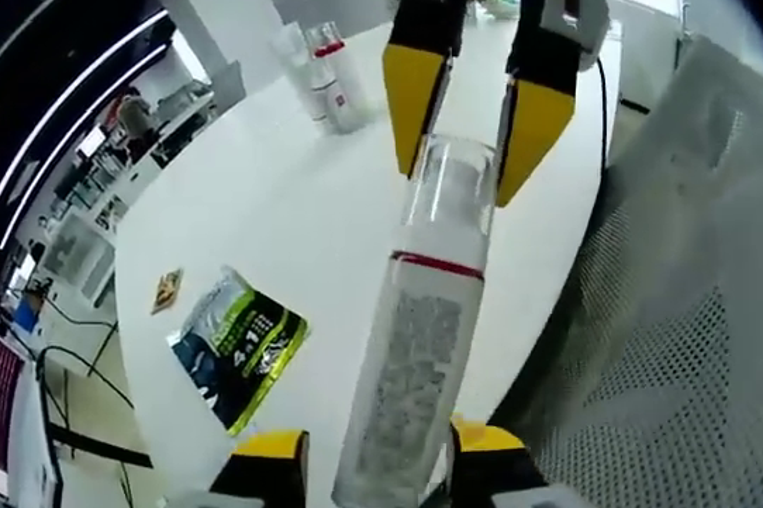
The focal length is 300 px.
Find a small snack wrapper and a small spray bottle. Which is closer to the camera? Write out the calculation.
Small snack wrapper: at (237, 341), depth ≈ 24.7 cm
Small spray bottle: at (424, 322), depth ≈ 7.3 cm
Depths: 7.3 < 24.7
Answer: small spray bottle
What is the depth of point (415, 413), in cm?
7.3
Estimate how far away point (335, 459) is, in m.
0.173
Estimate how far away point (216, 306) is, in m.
0.281
